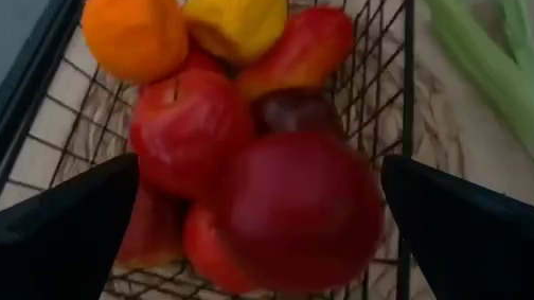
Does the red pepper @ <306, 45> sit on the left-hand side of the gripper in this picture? No.
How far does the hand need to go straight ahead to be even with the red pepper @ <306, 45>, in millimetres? Around 179 millimetres.
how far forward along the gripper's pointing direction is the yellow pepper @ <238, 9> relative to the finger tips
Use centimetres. Around 16.5 centimetres.
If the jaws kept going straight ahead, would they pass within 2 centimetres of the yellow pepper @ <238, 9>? No.
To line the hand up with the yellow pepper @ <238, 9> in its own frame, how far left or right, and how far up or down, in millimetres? Left: 8 millimetres, up: 41 millimetres.
